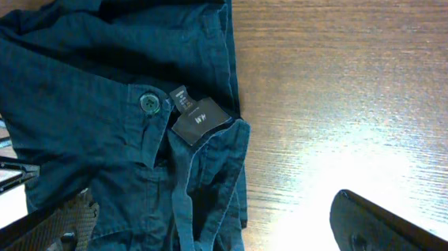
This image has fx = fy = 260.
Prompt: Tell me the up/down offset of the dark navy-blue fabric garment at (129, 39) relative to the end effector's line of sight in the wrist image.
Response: up by 3.1 cm

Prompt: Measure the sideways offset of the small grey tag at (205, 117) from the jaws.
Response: left by 0.7 cm

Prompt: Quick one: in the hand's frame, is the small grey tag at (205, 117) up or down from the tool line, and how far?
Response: down by 2.4 cm

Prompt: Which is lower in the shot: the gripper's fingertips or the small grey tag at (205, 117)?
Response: the gripper's fingertips

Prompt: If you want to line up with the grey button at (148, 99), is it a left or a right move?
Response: left

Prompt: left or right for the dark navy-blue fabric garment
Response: left

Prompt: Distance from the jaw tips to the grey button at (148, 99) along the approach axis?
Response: approximately 12.8 cm

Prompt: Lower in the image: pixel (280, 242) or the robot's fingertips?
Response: pixel (280, 242)

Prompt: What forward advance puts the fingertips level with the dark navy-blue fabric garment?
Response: approximately 16.9 cm

